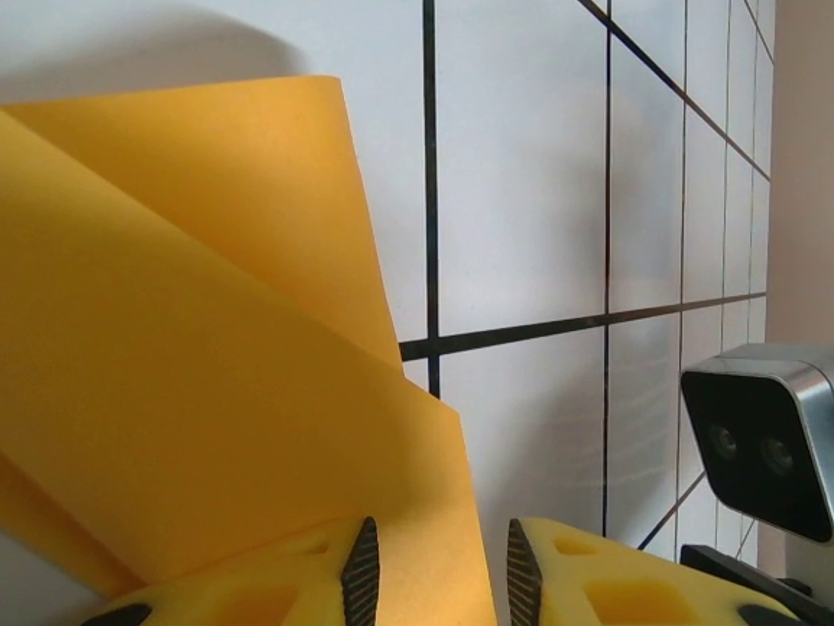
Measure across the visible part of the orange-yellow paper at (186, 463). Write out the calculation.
Real span ≈ 3.8 cm
Opposite edges: (123, 562), (290, 306)
Apparent span = √((290 − 123)² + (562 − 306)²) = 306 px
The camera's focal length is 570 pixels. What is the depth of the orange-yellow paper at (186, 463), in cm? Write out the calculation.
Distance from the camera = focal length × real span ÷ apparent span = 570 × 3.8 ÷ 306 = 7.1 cm
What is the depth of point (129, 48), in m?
0.07
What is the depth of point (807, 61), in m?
0.53
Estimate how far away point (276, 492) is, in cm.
8.1
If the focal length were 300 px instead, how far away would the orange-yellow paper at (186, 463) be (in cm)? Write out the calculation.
Distance from the camera = focal length × real span ÷ apparent span = 300 × 3.8 ÷ 306 = 3.7 cm
